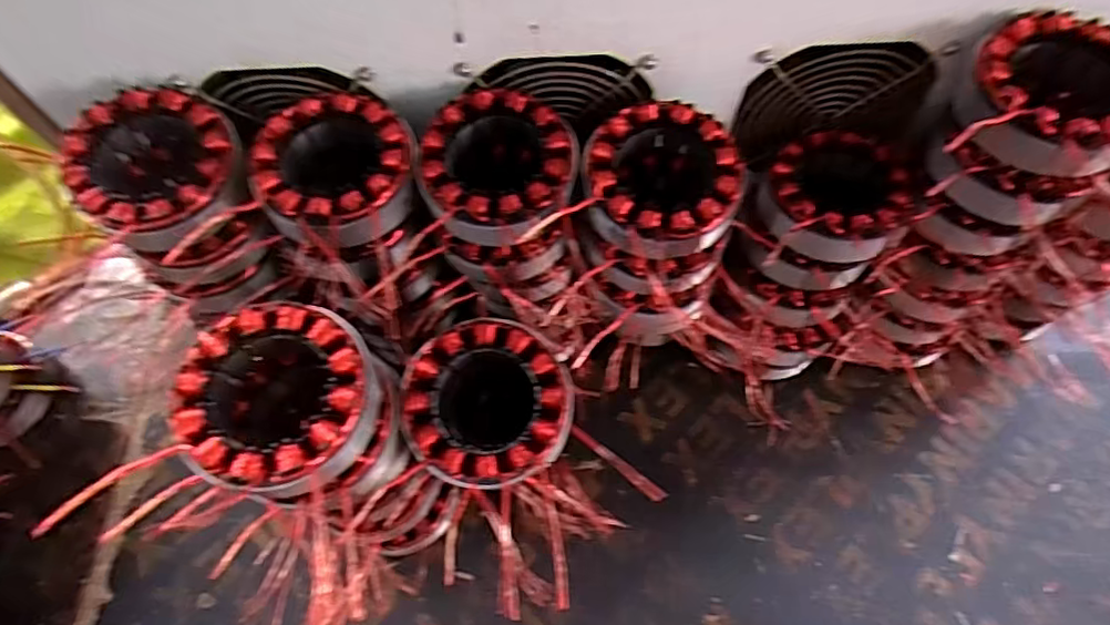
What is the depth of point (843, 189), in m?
0.393
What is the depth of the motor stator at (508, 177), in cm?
37.1
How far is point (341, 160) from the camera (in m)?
0.350
